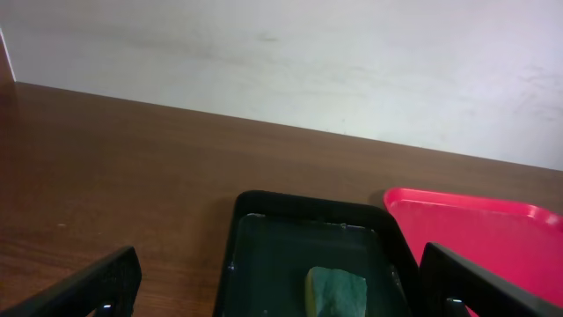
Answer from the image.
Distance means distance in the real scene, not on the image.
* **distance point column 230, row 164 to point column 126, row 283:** 37.7 cm.
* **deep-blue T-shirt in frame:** No.
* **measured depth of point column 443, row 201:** 45.4 cm.
